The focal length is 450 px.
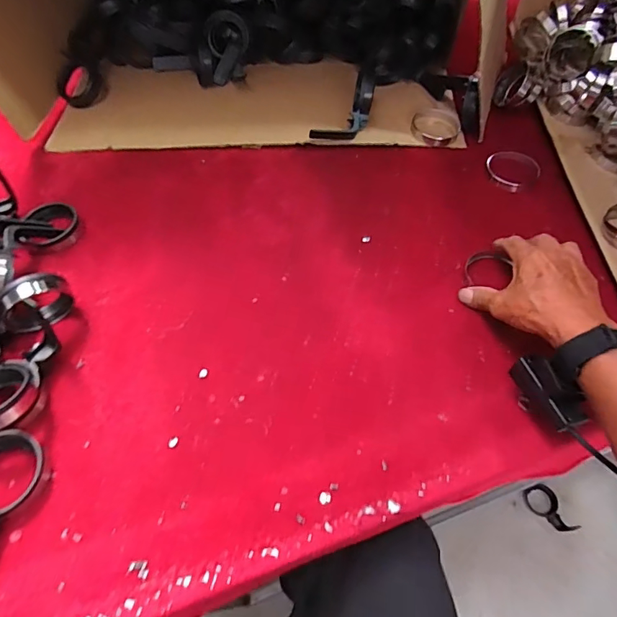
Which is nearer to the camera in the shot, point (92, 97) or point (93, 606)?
point (93, 606)

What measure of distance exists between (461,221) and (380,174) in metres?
0.13

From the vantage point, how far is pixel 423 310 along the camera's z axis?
0.51m

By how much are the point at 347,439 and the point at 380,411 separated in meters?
0.04

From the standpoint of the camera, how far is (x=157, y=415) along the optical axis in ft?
1.43

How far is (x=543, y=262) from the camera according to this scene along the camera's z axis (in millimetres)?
435

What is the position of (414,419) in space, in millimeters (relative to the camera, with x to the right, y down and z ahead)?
(103, 109, 436)

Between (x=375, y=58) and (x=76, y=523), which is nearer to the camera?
(x=76, y=523)

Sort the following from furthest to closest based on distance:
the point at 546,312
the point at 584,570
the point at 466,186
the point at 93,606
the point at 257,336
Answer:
the point at 584,570, the point at 466,186, the point at 257,336, the point at 546,312, the point at 93,606

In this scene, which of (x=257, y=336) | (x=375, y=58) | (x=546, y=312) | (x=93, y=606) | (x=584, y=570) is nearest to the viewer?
(x=93, y=606)

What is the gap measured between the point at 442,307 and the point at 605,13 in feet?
1.83

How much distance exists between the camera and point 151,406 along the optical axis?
441mm

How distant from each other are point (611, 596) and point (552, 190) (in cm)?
86.8

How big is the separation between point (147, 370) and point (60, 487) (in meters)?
0.13

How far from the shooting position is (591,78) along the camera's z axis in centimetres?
59.8

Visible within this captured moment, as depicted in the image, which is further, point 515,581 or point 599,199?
point 515,581

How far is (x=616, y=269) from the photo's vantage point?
1.671 feet

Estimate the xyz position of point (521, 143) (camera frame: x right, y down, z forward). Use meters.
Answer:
(0.313, -0.243, 0.656)

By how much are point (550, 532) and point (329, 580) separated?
2.582ft

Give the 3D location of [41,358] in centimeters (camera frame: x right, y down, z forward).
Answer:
(-26.8, 5.0, 44.8)

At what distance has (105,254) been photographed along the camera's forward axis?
22.20 inches

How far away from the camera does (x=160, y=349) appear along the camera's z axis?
47.9 cm

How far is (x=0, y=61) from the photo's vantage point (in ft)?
2.04
